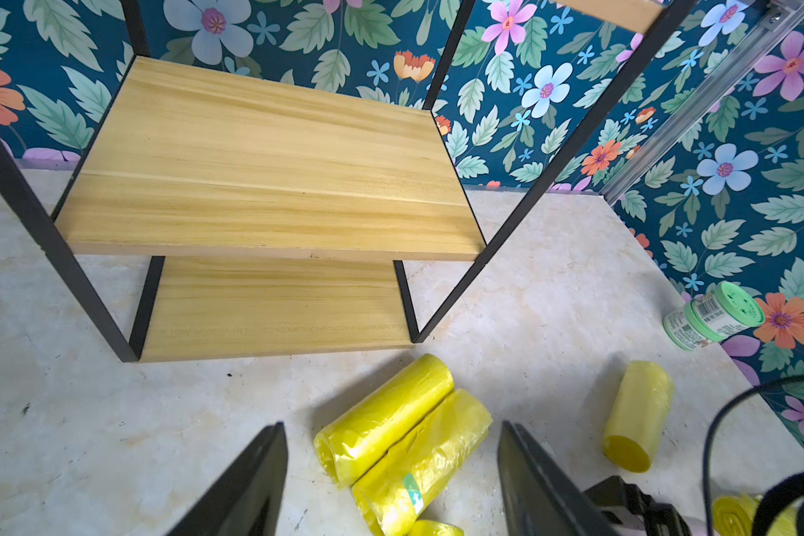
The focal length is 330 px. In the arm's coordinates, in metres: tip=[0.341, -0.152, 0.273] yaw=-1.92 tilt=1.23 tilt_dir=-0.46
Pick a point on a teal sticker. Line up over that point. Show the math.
Teal sticker: at (409, 482)
Where the gripper would land: (308, 531)
Gap right in the image ≈ 0.074 m
Gap up in the image ≈ 0.028 m
Image right, in the arm's axes = (cos(yaw), sin(yaw)) = (cos(-1.92), sin(-1.92)) = (-0.342, -0.940)
Image up, in the arm's axes = (-sin(yaw), cos(yaw)) = (0.940, -0.342)
Move = gap right × image right + gap up × image up = 0.074 × (-0.342, -0.940) + 0.028 × (0.940, -0.342) = (0.001, -0.079) m
Target = tip + move = (0.341, -0.152) + (0.001, -0.079) = (0.342, -0.231) m
Length of the move = √(0.001² + (-0.079)²) = 0.079 m
Already lined up (within 0.02 m)? 0.079 ≥ 0.02, so no
